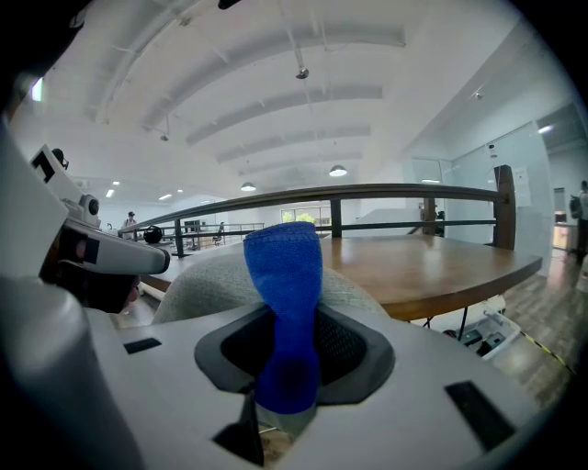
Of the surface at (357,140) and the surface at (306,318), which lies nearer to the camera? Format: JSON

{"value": "surface at (306,318)"}

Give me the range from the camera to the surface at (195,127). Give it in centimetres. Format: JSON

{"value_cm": 279}

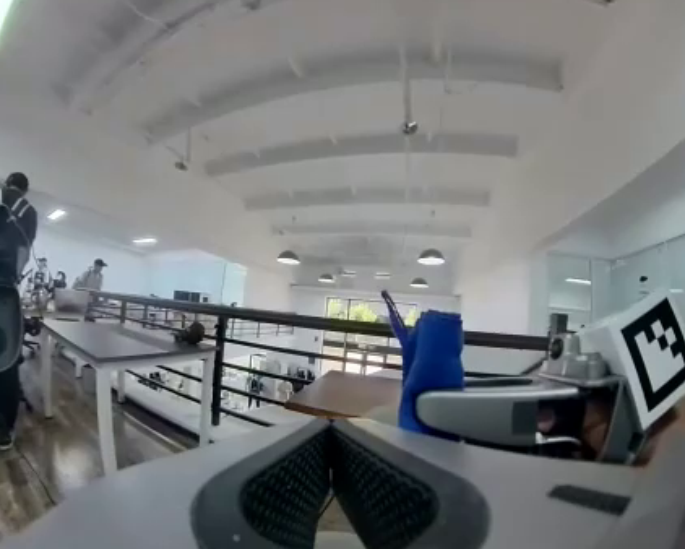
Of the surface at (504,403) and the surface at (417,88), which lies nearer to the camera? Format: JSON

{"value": "surface at (504,403)"}

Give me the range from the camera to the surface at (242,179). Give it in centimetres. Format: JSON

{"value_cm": 478}

